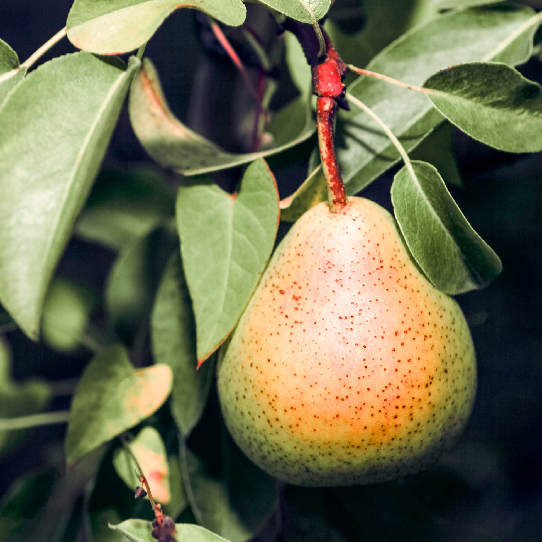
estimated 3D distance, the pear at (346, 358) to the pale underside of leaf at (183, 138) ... 9 centimeters
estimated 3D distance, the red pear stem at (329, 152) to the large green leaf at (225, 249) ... 4 centimeters
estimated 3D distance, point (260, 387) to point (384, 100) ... 10 centimeters
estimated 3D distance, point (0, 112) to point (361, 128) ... 11 centimeters
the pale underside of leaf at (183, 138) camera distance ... 26 centimeters
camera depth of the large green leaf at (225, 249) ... 23 centimeters
